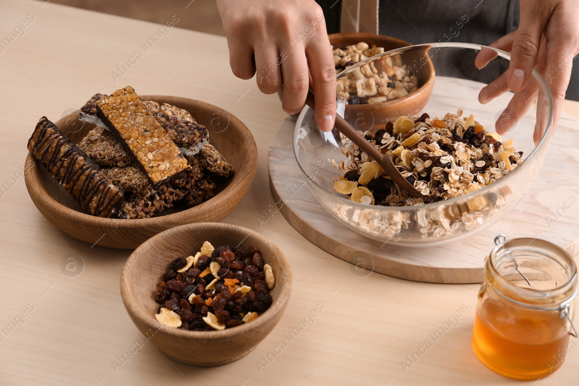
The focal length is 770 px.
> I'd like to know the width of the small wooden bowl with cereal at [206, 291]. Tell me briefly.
Best guess: 12.4 cm.
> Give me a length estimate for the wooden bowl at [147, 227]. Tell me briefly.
Roughly 18.6 cm.
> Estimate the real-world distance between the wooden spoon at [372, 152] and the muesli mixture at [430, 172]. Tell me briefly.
Looks like 5.1 cm.
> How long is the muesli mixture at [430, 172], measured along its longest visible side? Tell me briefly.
Roughly 15.5 cm.
